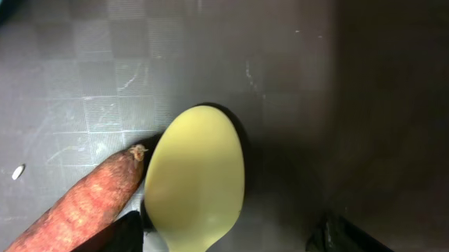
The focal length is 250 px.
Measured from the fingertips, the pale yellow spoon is 2.7 centimeters away.
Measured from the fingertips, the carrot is 4.8 centimeters away.
